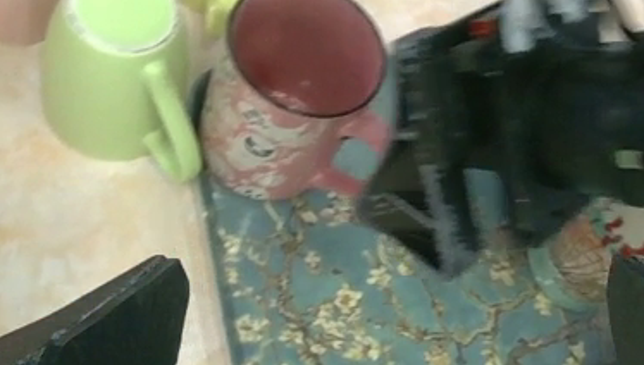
is pixel (477, 298) nearer to camera compared to pixel (570, 166)
Answer yes or no. No.
From the camera, how far is pixel (460, 123)? Reply in plain English. About 10.8 inches.
Could you figure out which of pixel (231, 86) and pixel (190, 109) is farther away? Reply in plain English. The more distant is pixel (190, 109).
Kindly provide the distance between pixel (231, 86) and pixel (481, 116). Reply in plain English. Estimated: 6.2 inches.
I need the actual distance from pixel (460, 123) to pixel (577, 148), not the on-screen one. Reply in plain English. Approximately 1.8 inches.
